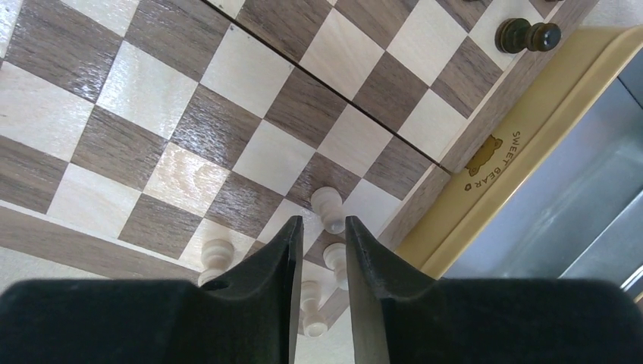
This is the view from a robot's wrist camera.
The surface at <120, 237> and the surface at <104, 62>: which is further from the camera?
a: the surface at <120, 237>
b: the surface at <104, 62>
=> a
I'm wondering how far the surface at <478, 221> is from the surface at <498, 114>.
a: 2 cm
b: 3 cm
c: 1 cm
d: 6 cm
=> d
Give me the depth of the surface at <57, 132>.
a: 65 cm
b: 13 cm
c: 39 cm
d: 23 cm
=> b
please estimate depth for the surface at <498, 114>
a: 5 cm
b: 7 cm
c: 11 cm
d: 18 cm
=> d
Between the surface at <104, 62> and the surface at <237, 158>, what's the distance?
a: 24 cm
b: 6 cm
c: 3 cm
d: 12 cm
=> b
